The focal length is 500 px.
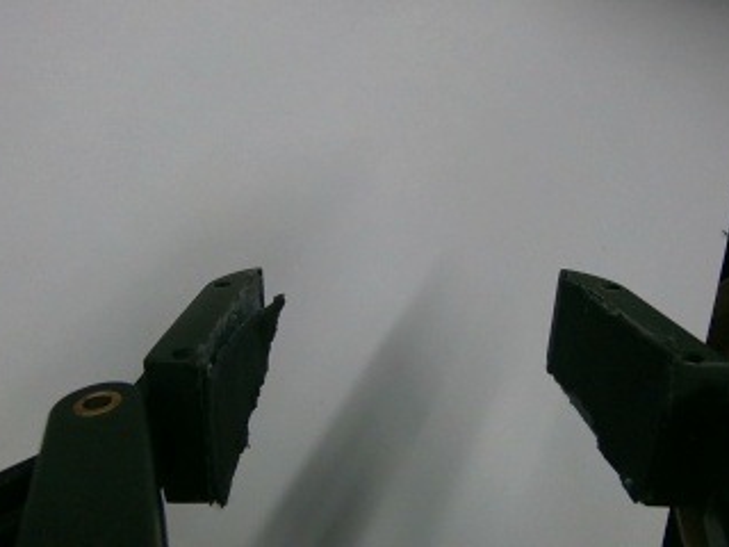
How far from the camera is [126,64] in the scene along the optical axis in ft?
0.665

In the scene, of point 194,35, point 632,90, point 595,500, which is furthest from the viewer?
point 632,90

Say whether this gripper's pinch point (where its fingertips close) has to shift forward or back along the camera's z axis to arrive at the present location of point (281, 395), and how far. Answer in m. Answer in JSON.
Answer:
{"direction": "forward", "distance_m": 0.035}

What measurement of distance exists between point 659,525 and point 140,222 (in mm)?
189

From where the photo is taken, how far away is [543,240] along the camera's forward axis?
18.9 centimetres

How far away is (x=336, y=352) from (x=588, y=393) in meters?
0.086

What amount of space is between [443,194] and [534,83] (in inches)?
3.37

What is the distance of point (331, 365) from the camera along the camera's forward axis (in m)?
0.155

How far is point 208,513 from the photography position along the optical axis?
131 mm

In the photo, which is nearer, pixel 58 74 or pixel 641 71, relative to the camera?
pixel 58 74

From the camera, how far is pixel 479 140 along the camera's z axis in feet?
0.686

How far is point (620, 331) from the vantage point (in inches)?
3.08

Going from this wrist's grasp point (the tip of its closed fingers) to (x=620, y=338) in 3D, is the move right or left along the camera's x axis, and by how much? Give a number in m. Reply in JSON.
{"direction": "right", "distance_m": 0.031}

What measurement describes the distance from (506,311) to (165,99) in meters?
0.155

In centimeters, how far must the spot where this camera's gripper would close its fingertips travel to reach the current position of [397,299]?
5.5

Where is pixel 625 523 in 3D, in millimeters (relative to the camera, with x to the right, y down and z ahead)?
(76, 73, 143)

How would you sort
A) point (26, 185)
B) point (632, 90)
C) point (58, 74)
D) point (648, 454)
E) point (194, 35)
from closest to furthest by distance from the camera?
point (648, 454)
point (26, 185)
point (58, 74)
point (194, 35)
point (632, 90)

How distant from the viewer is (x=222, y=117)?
0.196 m

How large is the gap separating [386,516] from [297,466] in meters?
0.028

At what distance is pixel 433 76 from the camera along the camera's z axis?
0.735ft

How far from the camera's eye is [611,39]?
0.255m

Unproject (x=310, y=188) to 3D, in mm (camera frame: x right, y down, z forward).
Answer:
(-20, -32, 186)

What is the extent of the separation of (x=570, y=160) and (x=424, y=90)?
0.070m

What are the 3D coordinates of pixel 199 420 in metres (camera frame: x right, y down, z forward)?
(-0.023, 0.021, 0.069)

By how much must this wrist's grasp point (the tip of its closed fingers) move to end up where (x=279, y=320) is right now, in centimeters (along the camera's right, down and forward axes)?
(-3.8, 0.8, 4.6)

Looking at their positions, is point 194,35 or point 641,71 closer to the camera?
point 194,35

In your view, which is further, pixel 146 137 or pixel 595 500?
pixel 146 137
